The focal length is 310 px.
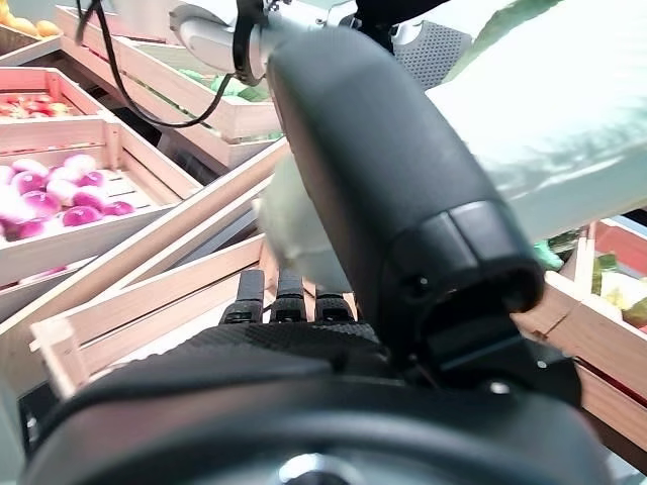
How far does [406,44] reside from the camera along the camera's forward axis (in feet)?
0.736

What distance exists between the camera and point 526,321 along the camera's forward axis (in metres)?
0.372

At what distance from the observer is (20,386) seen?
434 mm

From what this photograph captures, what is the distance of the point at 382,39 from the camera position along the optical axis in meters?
0.222

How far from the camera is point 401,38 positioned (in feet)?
0.730

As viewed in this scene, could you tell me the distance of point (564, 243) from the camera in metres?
0.420

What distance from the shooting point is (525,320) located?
0.372m

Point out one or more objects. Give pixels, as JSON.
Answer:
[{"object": "cabbage", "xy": [565, 130]}]

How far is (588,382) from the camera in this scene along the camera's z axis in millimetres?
346
